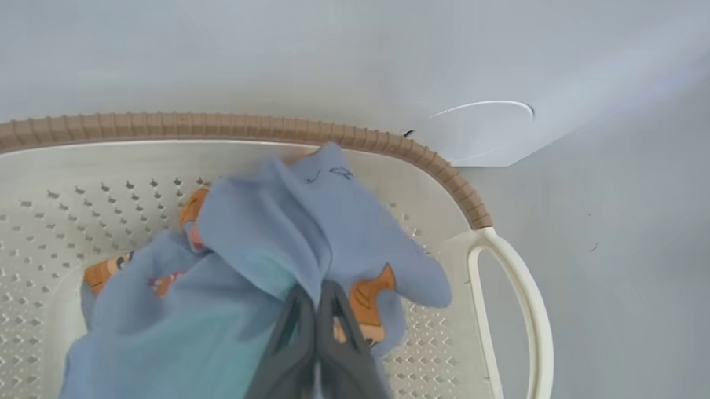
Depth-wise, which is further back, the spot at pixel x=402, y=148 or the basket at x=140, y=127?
The spot at pixel x=402, y=148.
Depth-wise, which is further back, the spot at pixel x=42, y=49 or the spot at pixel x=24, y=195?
The spot at pixel x=24, y=195.
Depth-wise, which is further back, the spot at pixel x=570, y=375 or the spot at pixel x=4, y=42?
The spot at pixel x=570, y=375.
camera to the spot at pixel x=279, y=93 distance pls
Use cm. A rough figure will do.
23 centimeters.
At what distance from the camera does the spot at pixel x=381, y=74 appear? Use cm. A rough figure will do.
23 centimeters.
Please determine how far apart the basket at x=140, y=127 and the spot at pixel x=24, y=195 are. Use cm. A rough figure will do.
8 centimeters.
